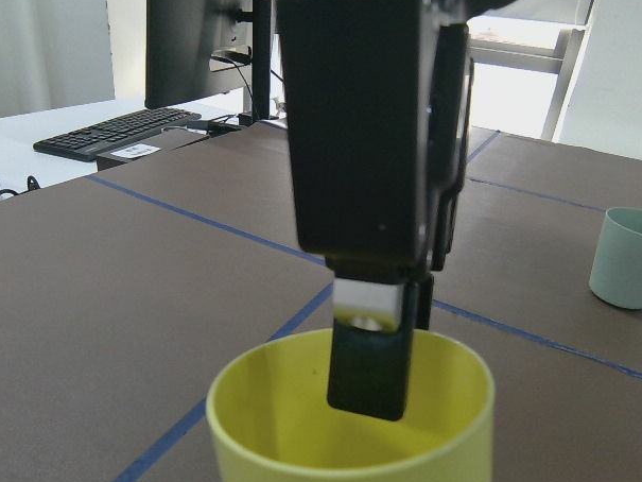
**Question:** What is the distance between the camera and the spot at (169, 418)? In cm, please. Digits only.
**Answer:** 31.9

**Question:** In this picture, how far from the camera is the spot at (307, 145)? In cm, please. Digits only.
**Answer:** 12.2

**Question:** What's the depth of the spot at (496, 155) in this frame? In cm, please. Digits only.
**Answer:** 95.1

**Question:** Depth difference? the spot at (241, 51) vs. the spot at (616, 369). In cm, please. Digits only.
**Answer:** 65.2

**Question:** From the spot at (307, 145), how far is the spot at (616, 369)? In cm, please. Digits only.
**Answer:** 40.1

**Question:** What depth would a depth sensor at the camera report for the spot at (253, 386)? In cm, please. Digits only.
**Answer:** 15.4

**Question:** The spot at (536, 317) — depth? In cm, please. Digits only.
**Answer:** 46.5

